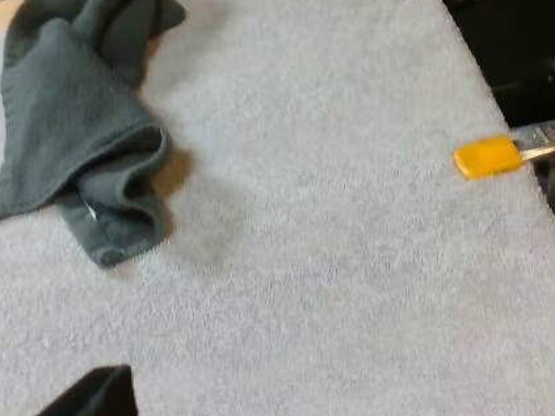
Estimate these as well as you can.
Let me know the depth of the surface at (40,131).

Around 0.524 m.

What's the camera's distance to the surface at (482,348)?

Around 0.379 m.

How far off is the surface at (29,95) from whoever took this picture?

Around 0.546 m.

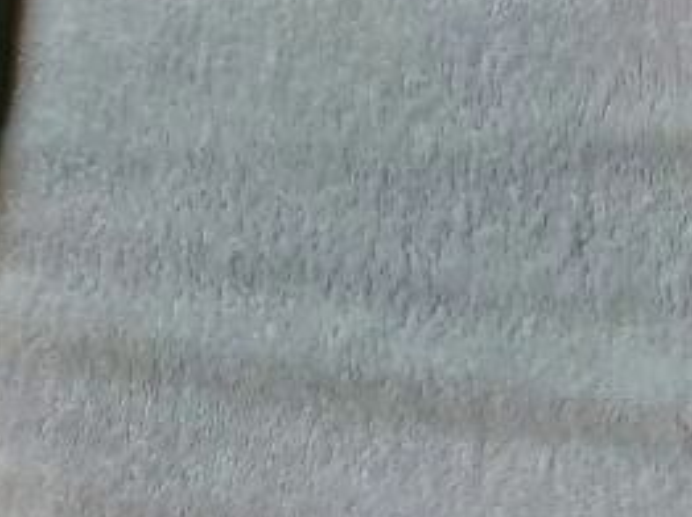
Let me know the depth of the surface at (381,396).

Around 0.424 m.

What's the camera's distance to the surface at (302,367)?

Around 0.441 m.

How far off is the surface at (38,230) from whoever took this picture?

Around 0.516 m.

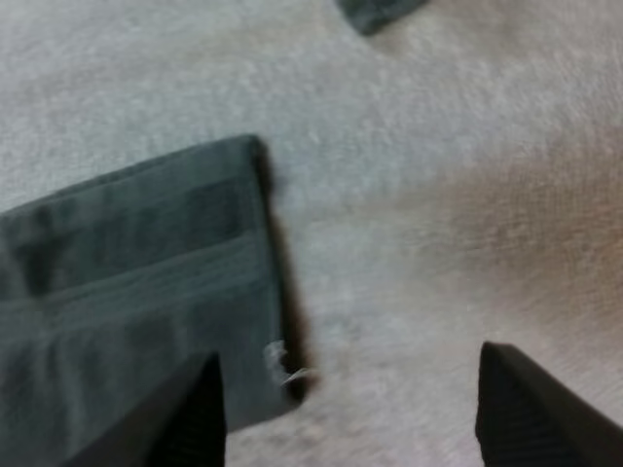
Let me know the depth of the surface at (14,83).

Around 0.345 m.

What's the camera's distance to the surface at (589,150)?

Around 0.248 m.

How far off is the surface at (282,36) from whoever took this picture?

Around 0.293 m.

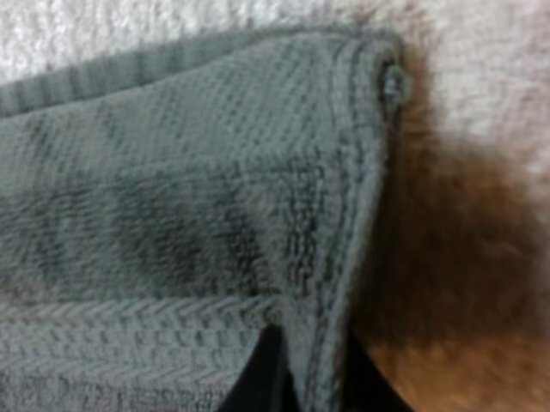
Let me know the depth of the surface at (474,94).

Around 0.091 m.

What's the camera's distance to the surface at (493,86)?

Around 0.090 m.

How far off is the surface at (190,252) from whoever took this picture?

Around 0.129 m.

